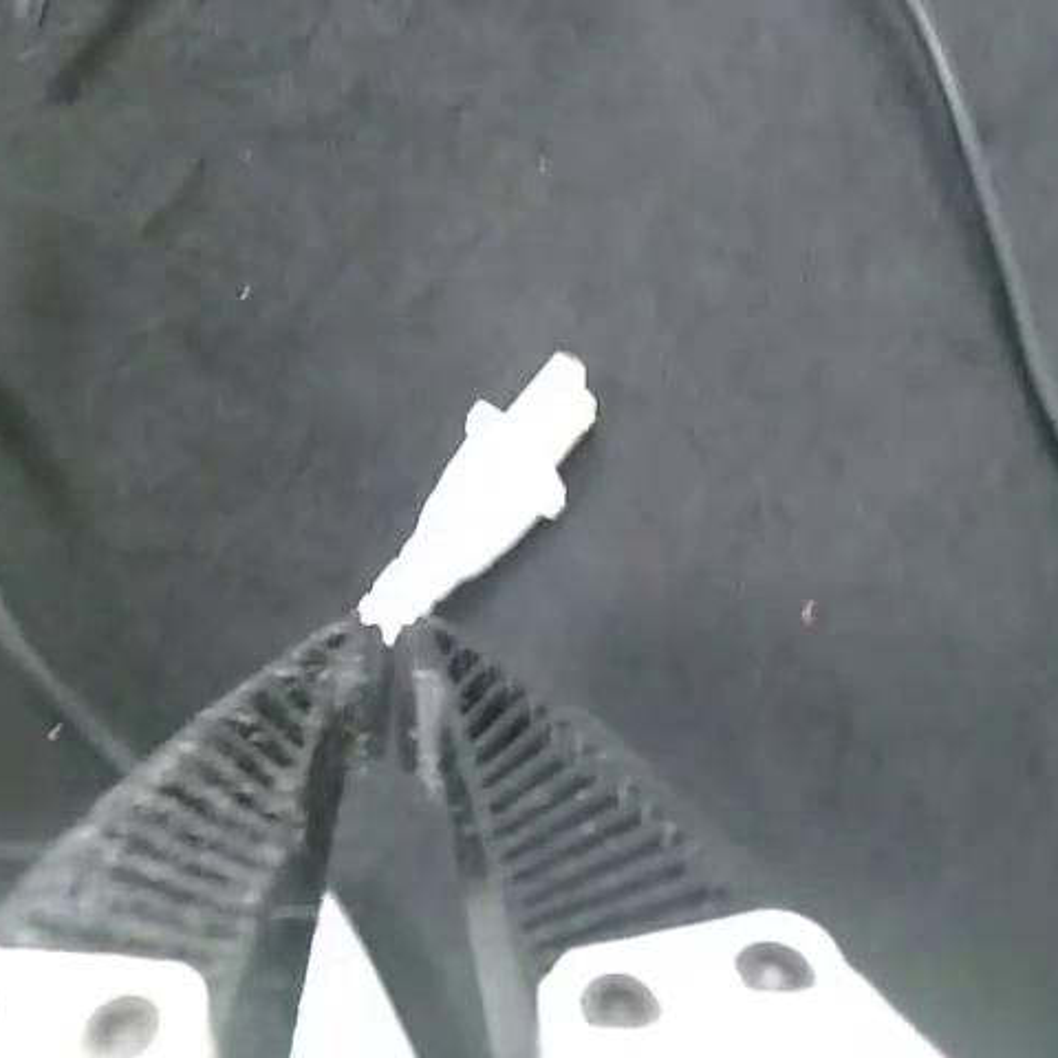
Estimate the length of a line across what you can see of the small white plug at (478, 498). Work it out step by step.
Actual size ~ 1.8 cm
Edges: (441, 477), (531, 528)
Apparent size = sqrt((531 - 441)**2 + (528 - 477)**2) = 103 px
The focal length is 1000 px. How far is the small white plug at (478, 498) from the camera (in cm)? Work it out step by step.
Depth = focal length * actual size / apparent size = 1000 * 1.8 / 103 = 17.5 cm
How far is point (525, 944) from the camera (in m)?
0.083
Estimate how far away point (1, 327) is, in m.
0.171
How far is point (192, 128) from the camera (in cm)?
17.0
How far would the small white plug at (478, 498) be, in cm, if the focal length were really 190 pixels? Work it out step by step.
Depth = focal length * actual size / apparent size = 190 * 1.8 / 103 = 3.3 cm
